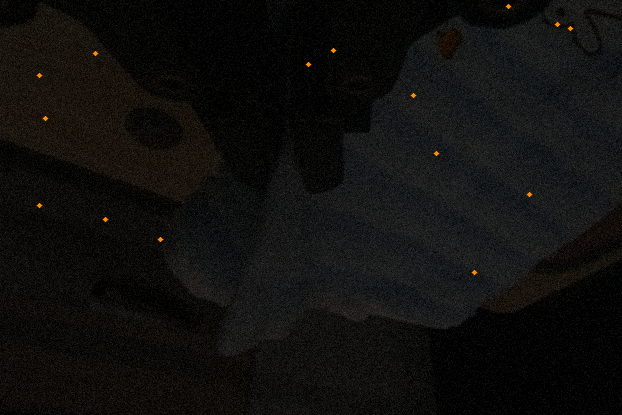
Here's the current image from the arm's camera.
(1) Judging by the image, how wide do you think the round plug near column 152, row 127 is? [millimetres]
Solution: 49 millimeters.
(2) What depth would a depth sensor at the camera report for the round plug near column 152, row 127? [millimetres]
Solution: 389 millimeters.
